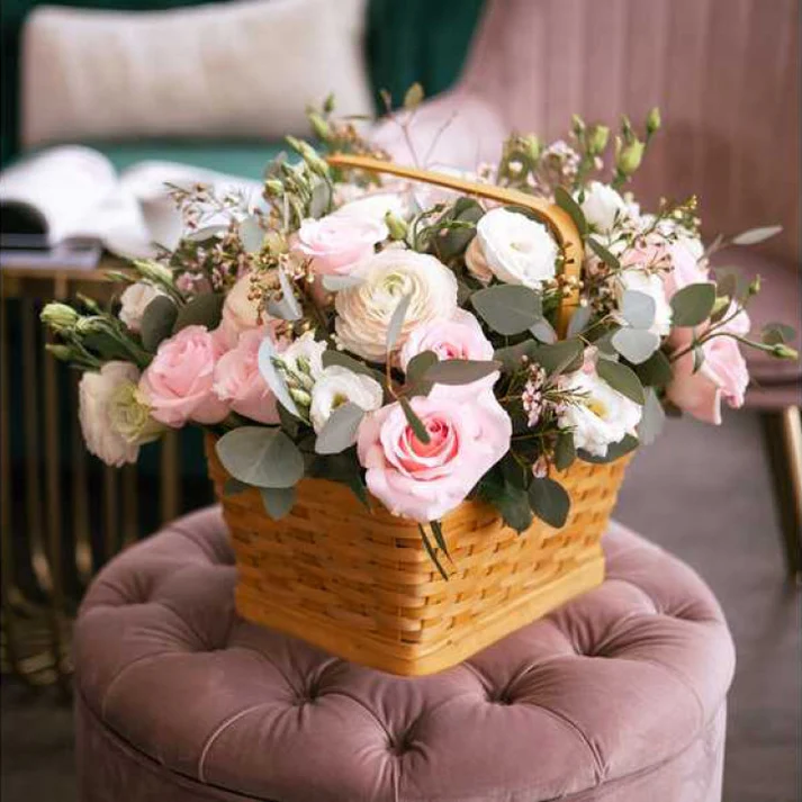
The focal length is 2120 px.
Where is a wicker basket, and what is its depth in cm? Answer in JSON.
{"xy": [387, 557], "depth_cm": 123.1}
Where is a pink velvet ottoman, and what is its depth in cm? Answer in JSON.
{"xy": [390, 729], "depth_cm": 125.2}
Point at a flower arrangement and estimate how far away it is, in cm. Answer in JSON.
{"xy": [418, 331], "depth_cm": 118.1}
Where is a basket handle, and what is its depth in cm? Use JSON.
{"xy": [506, 198], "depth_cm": 126.3}
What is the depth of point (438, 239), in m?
1.264
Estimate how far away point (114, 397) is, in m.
1.275
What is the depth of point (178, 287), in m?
1.312
